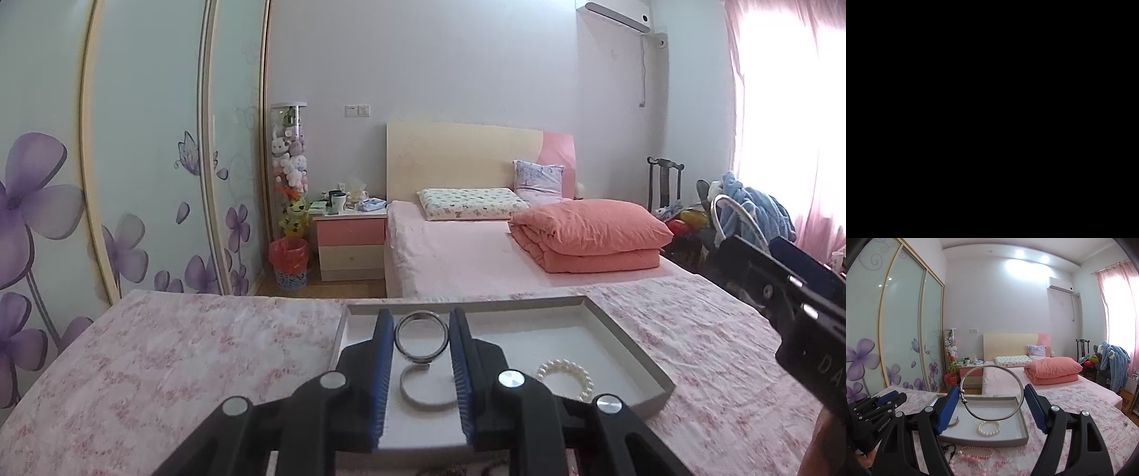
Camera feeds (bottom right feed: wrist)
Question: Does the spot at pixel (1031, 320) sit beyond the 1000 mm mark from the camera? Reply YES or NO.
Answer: YES

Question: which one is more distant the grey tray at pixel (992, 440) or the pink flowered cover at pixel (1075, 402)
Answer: Of the grey tray at pixel (992, 440) and the pink flowered cover at pixel (1075, 402), the camera is farther from the pink flowered cover.

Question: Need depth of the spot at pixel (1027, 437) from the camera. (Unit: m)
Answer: Looking through the camera, the spot at pixel (1027, 437) is about 0.203 m away.

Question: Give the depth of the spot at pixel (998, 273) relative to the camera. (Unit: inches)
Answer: In camera coordinates, the spot at pixel (998, 273) has a depth of 81.6 in.

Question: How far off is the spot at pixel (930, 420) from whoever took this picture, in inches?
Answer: The z-distance from the camera to the spot at pixel (930, 420) is 2.4 in.

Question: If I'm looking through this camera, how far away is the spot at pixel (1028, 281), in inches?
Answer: The z-distance from the camera to the spot at pixel (1028, 281) is 83.7 in.

